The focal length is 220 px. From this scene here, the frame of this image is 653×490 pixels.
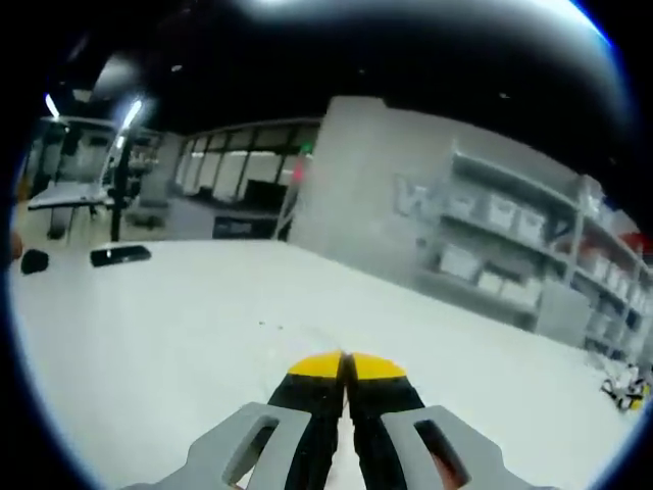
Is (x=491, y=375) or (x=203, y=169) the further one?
(x=203, y=169)

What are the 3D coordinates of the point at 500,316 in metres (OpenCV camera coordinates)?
(1.796, 0.713, 1.828)

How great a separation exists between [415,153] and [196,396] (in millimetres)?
3202

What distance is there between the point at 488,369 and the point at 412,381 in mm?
212

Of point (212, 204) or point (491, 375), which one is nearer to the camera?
point (491, 375)

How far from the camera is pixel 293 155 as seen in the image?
3.691m

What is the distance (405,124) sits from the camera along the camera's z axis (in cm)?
264.2

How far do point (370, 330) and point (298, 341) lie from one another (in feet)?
0.533

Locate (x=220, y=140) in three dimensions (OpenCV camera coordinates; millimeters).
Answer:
(-2790, -2658, 4021)

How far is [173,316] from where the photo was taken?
0.240 m

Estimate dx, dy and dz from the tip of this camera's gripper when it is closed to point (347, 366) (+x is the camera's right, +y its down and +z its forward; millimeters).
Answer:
(-7, 4, -27)

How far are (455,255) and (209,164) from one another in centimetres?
526.2

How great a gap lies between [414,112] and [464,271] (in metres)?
2.346

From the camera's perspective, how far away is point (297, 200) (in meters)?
3.092

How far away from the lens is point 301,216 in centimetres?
308.1

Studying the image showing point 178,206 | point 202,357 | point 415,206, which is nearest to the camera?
point 202,357

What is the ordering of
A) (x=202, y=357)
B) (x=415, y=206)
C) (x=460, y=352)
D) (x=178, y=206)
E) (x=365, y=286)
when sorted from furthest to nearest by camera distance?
1. (x=415, y=206)
2. (x=178, y=206)
3. (x=365, y=286)
4. (x=460, y=352)
5. (x=202, y=357)

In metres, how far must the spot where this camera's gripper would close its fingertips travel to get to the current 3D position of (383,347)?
0.259

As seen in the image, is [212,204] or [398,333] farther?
[212,204]

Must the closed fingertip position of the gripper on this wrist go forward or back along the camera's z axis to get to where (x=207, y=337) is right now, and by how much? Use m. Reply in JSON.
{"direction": "forward", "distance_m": 0.110}

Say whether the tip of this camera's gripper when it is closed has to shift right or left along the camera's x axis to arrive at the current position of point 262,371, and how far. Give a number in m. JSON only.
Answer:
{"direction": "left", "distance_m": 0.104}

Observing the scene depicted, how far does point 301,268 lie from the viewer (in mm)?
693

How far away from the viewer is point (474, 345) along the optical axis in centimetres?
42.2

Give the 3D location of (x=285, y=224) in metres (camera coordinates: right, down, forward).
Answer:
(-0.764, -0.409, 2.977)

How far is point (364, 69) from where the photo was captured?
2.113 meters

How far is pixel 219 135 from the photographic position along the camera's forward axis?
401.4 cm

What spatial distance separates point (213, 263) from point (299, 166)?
9.056ft
